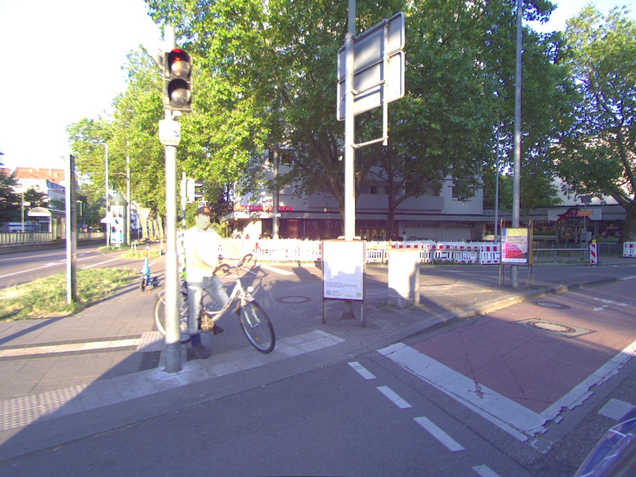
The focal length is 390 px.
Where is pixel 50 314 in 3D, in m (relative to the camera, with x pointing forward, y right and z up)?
(6.96, -4.81, -1.31)

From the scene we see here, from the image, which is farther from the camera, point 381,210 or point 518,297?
point 381,210

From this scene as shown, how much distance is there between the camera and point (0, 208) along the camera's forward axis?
71.7 meters

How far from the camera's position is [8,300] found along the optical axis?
767 centimetres

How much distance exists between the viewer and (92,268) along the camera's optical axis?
48.3 feet

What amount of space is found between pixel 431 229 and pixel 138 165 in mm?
31512

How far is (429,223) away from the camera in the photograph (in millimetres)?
43059

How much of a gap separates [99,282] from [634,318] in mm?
12279

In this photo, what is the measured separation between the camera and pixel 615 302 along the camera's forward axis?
9065 mm

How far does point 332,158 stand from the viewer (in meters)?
27.2

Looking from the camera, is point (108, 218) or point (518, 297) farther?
point (108, 218)

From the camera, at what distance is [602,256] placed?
26763 millimetres

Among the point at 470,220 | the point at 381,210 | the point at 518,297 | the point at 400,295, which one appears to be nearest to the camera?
the point at 400,295

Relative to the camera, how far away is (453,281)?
11125 mm

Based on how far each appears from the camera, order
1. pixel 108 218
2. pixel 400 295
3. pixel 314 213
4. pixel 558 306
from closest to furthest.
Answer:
pixel 400 295 < pixel 558 306 < pixel 108 218 < pixel 314 213

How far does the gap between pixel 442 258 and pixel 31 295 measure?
17945mm

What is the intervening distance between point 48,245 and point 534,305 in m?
38.8

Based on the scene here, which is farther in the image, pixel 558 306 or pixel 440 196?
pixel 440 196

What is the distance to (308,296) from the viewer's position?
807 centimetres

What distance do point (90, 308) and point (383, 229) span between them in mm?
35338

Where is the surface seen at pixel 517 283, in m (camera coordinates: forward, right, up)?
(10.36, 5.14, -1.10)

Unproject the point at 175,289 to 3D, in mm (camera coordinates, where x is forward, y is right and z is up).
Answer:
(4118, -1505, -517)

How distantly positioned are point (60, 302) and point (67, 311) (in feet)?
1.97
